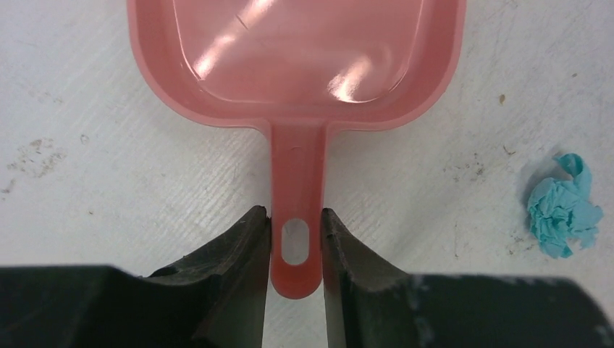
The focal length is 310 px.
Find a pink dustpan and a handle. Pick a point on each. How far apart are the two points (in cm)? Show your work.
Pink dustpan: pixel (301, 69), depth ≈ 15.9 cm
Handle: pixel (297, 141), depth ≈ 13.7 cm
Gap across the image ≈ 3.9 cm
Depth gap = 15.9 − 13.7 = 2.2 cm
Total distance = √(gap across the image² + depth gap²) = √(3.9² + 2.2²) = 4.5 cm
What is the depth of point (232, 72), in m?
0.157
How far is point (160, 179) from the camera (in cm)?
16.7
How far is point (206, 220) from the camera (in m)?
0.170
